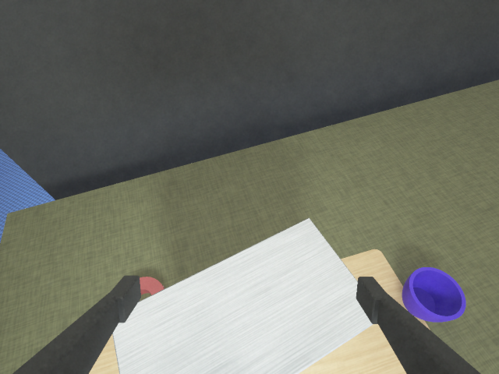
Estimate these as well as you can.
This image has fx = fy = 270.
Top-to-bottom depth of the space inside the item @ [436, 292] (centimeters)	4.5
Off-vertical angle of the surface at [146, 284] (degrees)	90
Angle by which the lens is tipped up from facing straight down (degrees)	37
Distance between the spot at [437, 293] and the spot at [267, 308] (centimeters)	32.9
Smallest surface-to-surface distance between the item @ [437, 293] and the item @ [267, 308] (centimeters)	12.8
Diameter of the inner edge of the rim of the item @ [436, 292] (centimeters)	5.7
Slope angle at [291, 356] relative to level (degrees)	0
